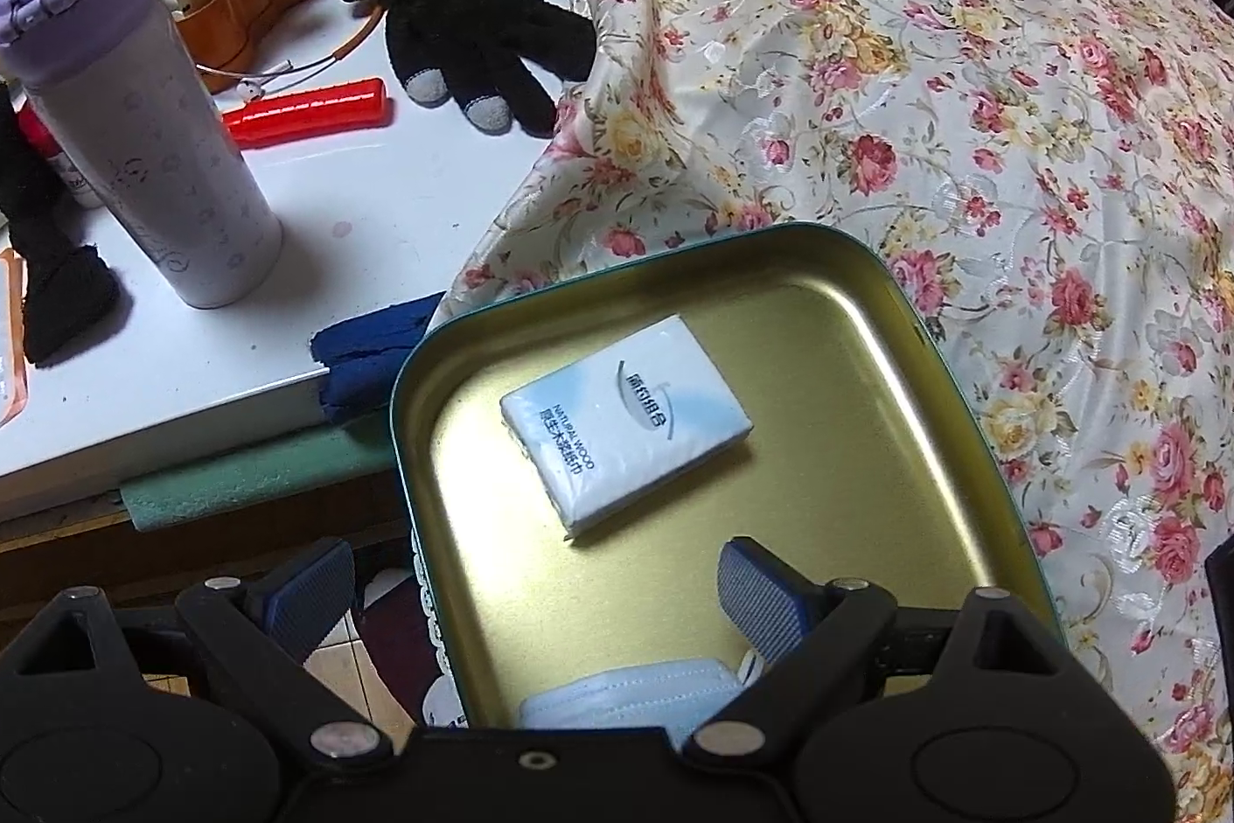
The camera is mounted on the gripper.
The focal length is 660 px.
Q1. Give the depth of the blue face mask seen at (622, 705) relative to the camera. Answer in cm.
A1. 16.7

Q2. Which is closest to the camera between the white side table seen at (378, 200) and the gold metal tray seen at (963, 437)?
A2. gold metal tray

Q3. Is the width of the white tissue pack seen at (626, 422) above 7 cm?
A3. Nope

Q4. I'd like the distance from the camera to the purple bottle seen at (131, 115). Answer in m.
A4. 0.173

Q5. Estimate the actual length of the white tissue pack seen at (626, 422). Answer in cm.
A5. 6.9

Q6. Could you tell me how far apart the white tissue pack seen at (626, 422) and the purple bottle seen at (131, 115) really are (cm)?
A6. 19.8

